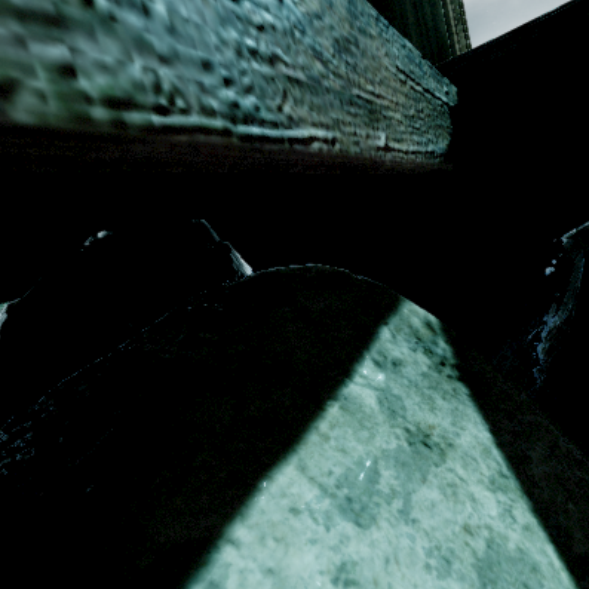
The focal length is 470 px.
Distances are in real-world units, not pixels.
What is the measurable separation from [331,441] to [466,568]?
0.48 meters

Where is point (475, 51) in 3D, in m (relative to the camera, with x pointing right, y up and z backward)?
(1.45, 1.90, -3.98)

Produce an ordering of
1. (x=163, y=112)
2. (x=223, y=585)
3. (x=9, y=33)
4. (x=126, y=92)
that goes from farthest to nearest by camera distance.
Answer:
1. (x=223, y=585)
2. (x=163, y=112)
3. (x=126, y=92)
4. (x=9, y=33)

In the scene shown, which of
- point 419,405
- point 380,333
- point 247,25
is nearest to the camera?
point 247,25

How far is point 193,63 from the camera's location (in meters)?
0.84

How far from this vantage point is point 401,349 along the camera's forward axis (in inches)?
74.6

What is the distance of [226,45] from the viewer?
0.94 metres

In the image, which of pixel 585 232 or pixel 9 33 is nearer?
pixel 9 33

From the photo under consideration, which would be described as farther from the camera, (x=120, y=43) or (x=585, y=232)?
(x=585, y=232)

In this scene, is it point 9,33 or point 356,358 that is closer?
point 9,33

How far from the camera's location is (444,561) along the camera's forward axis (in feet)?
3.66

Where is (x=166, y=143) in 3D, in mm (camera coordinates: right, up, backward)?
(-187, 218, -741)

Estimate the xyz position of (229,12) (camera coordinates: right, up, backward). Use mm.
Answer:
(-121, 528, -979)

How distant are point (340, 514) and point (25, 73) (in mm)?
1059

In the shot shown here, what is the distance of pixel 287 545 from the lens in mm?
1006

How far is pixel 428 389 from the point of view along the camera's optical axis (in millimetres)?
1749

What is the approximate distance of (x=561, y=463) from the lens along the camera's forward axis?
1.64m

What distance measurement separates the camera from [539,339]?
319 centimetres

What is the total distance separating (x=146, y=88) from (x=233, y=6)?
387mm

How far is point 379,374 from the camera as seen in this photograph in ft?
5.67

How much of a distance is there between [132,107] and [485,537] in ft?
4.31

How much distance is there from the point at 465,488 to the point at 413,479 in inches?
7.3

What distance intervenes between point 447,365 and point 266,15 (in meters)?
1.38
